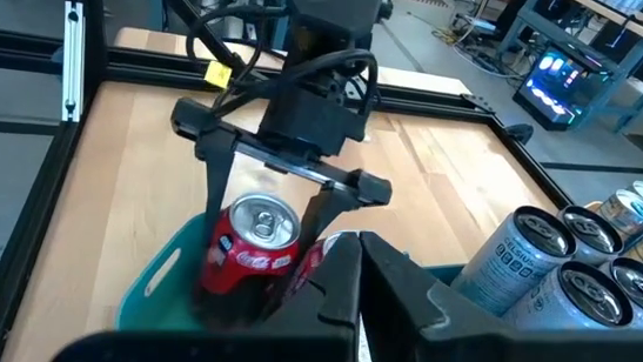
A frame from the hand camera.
The surface at (222,49) is at a depth of 58 centimeters.
The estimated depth of the surface at (303,307) from the camera is 7 centimeters.
The surface at (138,131) lies at roughly 51 centimeters from the camera.
Of the surface at (49,14) and the surface at (78,323), the one in front from the camera's view is the surface at (78,323).
Comparing the surface at (147,123) and the surface at (616,114), the smaller distance from the camera belongs to the surface at (147,123).
distance from the surface at (49,14) to the surface at (616,114) is roughly 462 centimeters
Measured in 3D, the distance from the surface at (222,49) to the surface at (147,123) is 16 centimeters.
